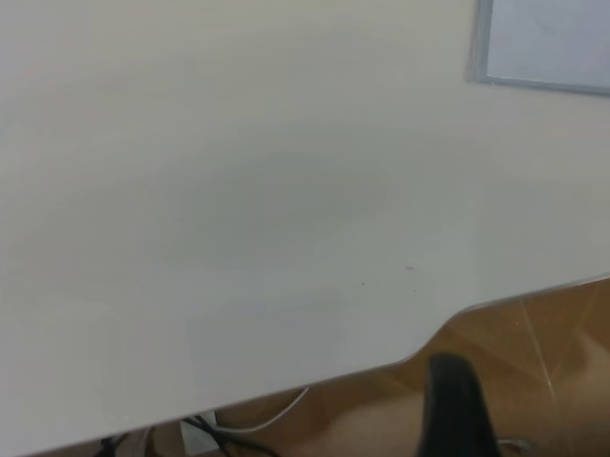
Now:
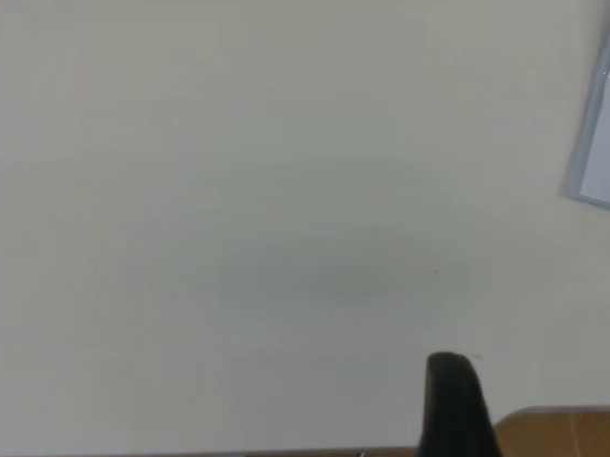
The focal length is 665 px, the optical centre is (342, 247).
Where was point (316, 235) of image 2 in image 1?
[221, 174]
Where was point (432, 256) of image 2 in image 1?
[347, 172]
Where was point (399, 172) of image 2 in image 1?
[296, 87]
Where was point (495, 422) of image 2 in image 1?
[439, 328]
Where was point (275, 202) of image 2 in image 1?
[168, 146]
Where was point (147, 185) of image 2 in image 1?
[21, 153]
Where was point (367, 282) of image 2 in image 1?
[285, 214]
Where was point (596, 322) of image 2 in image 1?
[520, 208]
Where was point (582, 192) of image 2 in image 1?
[488, 73]
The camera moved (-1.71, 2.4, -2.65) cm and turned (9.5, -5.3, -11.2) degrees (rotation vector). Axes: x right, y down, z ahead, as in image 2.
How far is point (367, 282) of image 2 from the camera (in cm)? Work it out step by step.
Match in image 1: (285, 214)
Lens distortion: small
Corrected for the turn = (285, 214) rotated by (-9.5, 5.3, 11.2) degrees = (343, 319)
Shift in y = 319 − 282 = 37 px
Pixels from centre = 319 − 247 = 72 px
Depth = (focal length × move down − pixels from centre × move ahead) ÷ shift = (665 × 2.4 − 72 × (-2.65)) ÷ 37 = (1596 − (-190.8)) ÷ 37 = 1786.8 ÷ 37 = 48.3 cm
